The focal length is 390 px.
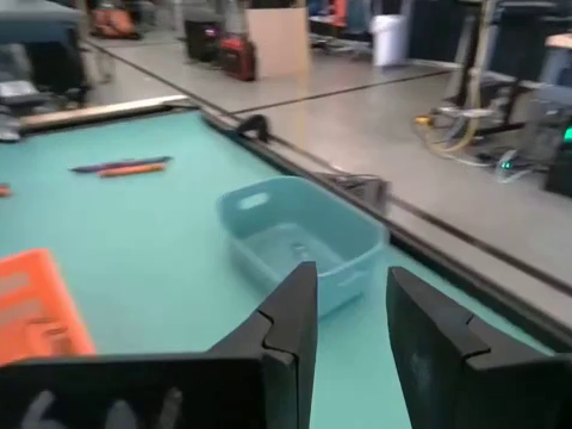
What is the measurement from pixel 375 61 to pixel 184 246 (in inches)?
196.66

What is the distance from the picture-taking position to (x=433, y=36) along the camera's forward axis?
4.51 metres

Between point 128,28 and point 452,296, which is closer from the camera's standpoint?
point 452,296

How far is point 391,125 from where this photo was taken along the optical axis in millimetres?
3026

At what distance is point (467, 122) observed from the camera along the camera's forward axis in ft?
8.82

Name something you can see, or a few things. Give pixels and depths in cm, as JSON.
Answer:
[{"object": "teal tray", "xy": [297, 243], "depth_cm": 41.1}]

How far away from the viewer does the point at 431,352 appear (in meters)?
0.07

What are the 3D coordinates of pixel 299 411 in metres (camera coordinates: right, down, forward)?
(0.003, 0.035, 0.068)

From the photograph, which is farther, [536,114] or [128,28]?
[128,28]

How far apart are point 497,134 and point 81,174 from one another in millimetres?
2924

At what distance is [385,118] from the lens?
315.6 cm

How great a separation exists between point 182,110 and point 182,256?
17.04 inches

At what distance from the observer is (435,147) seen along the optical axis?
267.2 centimetres

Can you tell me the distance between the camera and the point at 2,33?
911 millimetres

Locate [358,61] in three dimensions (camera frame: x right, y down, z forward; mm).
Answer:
(934, -1972, 4914)

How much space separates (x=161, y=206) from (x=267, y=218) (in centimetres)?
14.0

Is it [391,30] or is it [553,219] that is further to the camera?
[391,30]

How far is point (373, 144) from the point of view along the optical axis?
270.6cm
